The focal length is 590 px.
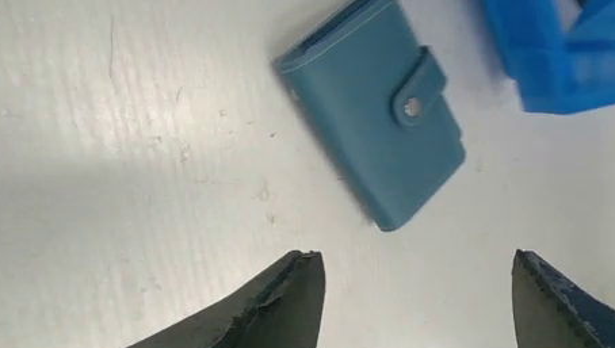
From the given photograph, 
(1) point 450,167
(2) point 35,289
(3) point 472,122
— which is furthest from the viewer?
(3) point 472,122

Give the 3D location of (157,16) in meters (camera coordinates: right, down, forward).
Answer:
(-0.058, -0.063, 0.254)

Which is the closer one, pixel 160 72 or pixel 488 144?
pixel 160 72

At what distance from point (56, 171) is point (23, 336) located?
64mm

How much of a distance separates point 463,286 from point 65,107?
0.807 feet

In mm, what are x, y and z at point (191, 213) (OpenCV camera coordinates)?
(-49, 17, 271)

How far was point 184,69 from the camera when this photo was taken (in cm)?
26.2

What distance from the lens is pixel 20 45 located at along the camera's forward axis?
232 millimetres

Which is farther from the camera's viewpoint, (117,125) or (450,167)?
(450,167)

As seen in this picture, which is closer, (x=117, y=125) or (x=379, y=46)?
(x=117, y=125)

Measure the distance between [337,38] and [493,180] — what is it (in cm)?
15.4

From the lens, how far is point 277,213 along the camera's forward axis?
0.292m

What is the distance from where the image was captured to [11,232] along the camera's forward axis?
0.238 meters

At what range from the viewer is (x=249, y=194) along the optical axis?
28.3cm

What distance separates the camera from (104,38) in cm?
24.5

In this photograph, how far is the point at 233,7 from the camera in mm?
269

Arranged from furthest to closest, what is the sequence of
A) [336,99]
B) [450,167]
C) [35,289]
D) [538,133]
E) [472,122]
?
[538,133] → [472,122] → [450,167] → [336,99] → [35,289]

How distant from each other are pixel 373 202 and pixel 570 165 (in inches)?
7.68

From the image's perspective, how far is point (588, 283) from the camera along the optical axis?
0.442m

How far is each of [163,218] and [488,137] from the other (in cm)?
20.2

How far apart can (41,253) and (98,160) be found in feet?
0.133

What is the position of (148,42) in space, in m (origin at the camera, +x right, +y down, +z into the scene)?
(-0.062, -0.053, 0.253)

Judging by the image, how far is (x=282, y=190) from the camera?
0.958 feet
